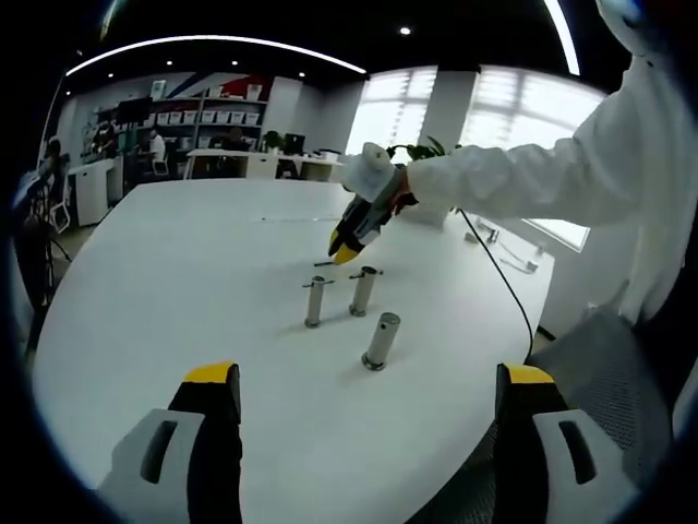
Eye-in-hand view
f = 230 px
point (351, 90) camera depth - 153.2 in
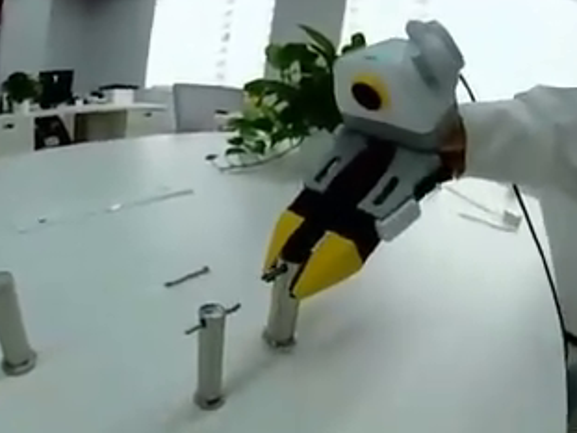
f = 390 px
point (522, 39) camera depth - 78.8 in
